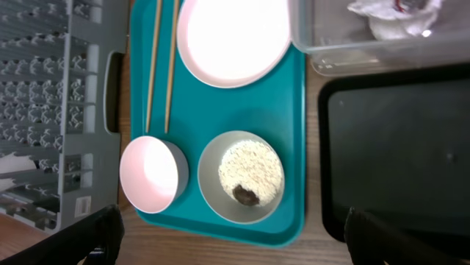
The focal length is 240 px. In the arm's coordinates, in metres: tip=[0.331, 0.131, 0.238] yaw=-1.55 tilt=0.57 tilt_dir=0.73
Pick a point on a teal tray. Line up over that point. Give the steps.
Teal tray: at (260, 109)
Where the gripper would land: (303, 158)
Gap right in the picture ≈ -0.062 m
Gap up in the picture ≈ 0.065 m
Picture right, in the arm's axes = (cos(yaw), sin(yaw)) = (cos(-1.55), sin(-1.55)) = (0.021, -1.000)
Picture up, in the arm's axes = (-sin(yaw), cos(yaw)) = (1.000, 0.021)
Move = gap right × picture right + gap up × picture up = -0.062 × (0.021, -1.000) + 0.065 × (1.000, 0.021) = (0.064, 0.063) m
New position = tip + move = (0.331, 0.131) + (0.064, 0.063) = (0.395, 0.194) m
Distance to move = √(0.064² + 0.063²) = 0.090 m
Already lined up (within 0.02 m)? 0.090 ≥ 0.02, so no
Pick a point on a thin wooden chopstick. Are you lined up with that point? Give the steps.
Thin wooden chopstick: at (152, 73)
Where the gripper would land: (303, 158)
Gap right in the picture ≈ -0.258 m
Gap up in the picture ≈ 0.134 m
Picture right, in the arm's axes = (cos(yaw), sin(yaw)) = (cos(-1.55), sin(-1.55)) = (0.021, -1.000)
Picture up, in the arm's axes = (-sin(yaw), cos(yaw)) = (1.000, 0.021)
Move = gap right × picture right + gap up × picture up = -0.258 × (0.021, -1.000) + 0.134 × (1.000, 0.021) = (0.129, 0.261) m
New position = tip + move = (0.331, 0.131) + (0.129, 0.261) = (0.460, 0.392) m
Distance to move = √(0.129² + 0.261²) = 0.291 m
Lined up (within 0.02 m)? 0.291 ≥ 0.02, so no
